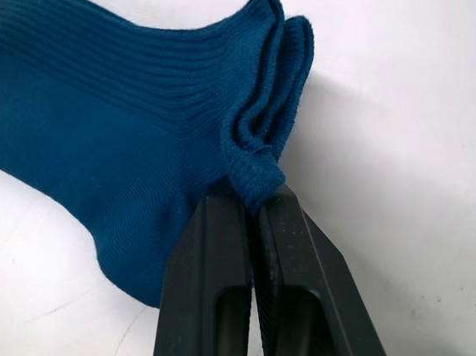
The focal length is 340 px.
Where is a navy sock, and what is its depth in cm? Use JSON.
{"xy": [116, 116], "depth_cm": 12.7}
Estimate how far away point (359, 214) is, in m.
0.111
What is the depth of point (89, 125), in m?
0.127
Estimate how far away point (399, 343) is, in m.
0.099
